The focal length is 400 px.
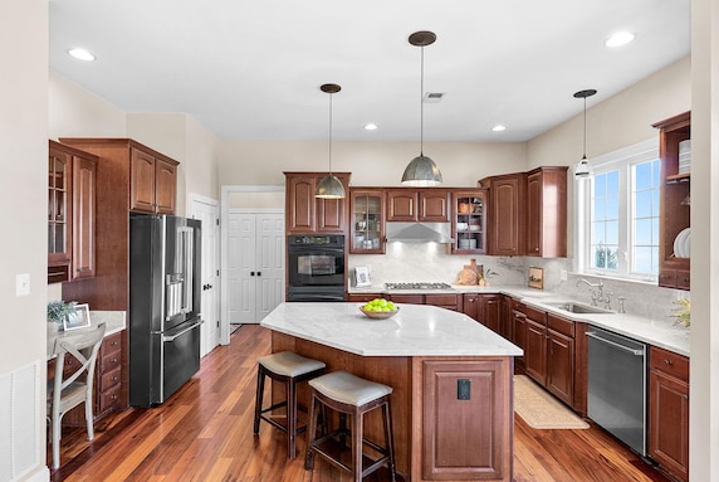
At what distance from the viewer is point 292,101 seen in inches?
160

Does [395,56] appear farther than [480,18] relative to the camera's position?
Yes

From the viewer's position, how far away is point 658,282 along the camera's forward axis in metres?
3.12

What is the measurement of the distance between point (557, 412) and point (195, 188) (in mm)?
4390

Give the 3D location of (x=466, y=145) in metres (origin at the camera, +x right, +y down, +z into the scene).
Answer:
(1.51, -1.35, 5.79)

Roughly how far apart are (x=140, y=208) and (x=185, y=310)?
3.54ft

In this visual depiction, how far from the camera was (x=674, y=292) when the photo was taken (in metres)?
3.12

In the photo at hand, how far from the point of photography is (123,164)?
11.0 feet

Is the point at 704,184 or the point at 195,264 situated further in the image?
the point at 195,264

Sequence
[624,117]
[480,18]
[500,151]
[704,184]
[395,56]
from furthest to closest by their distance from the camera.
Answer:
[500,151] > [624,117] > [395,56] > [480,18] > [704,184]

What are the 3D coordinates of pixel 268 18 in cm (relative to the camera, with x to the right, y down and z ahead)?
(-59, -142, 258)

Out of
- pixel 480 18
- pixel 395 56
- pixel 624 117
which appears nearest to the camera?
pixel 480 18

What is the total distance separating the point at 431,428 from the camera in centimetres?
225

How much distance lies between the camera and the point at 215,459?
8.57ft

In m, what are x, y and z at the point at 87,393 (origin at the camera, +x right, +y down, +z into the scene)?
(-1.92, 1.07, 2.74)

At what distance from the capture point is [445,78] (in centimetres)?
355

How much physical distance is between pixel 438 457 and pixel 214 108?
3882mm

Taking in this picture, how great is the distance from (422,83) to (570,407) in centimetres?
312

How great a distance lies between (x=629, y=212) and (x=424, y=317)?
7.66 feet

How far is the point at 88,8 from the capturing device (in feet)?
7.99

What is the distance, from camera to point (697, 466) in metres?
2.19

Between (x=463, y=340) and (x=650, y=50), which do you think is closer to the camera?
(x=463, y=340)

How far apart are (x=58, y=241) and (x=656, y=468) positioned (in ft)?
14.4
